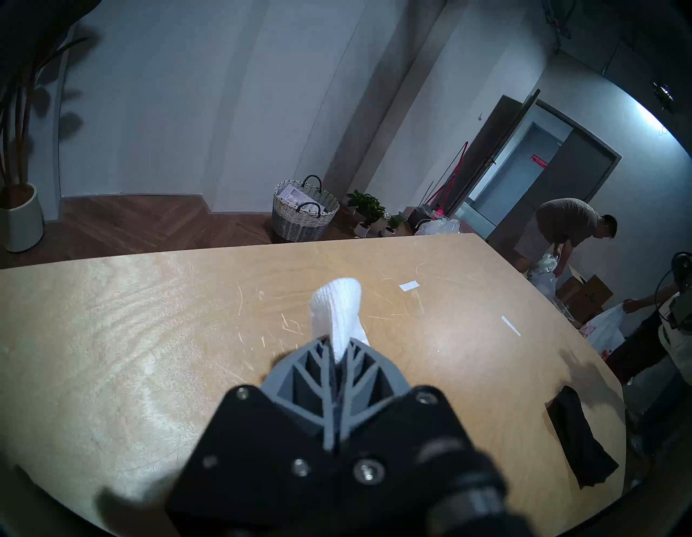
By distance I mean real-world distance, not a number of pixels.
Measured point to point, the point at [428, 339] and the point at [220, 55] are 60 inches apart.
From where the picture was taken, the point at [428, 339] is about 12 inches away.
The point at [532, 35] appears at a camera distance of 93 inches.
Between the point at [162, 307] and the point at [220, 55], the nearer to the camera turns out to be the point at [162, 307].
The distance from the point at [532, 35] to the point at [323, 41] is 123 inches.
